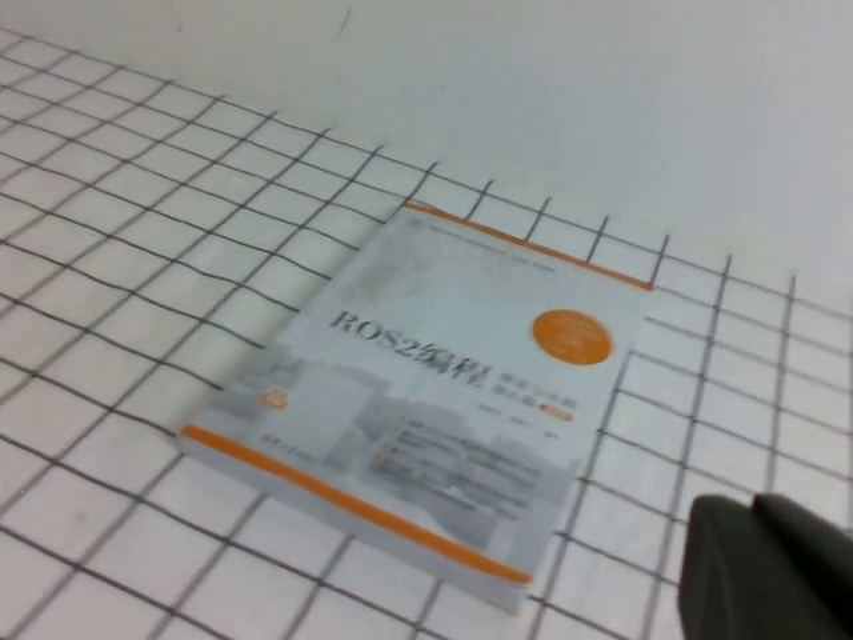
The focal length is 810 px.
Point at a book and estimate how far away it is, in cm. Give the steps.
Location: (421, 412)
Opposite edges: (301, 313), (588, 452)
Size in the image = sqrt((588 - 301)^2 + (452 - 313)^2) = 319 px
Physical size: about 18.5 cm
Distance = focal length * physical size / size in the image = 810 * 18.5 / 319 = 47.0 cm
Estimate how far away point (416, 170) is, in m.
0.655
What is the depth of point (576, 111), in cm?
60.4
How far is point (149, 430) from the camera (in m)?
0.418
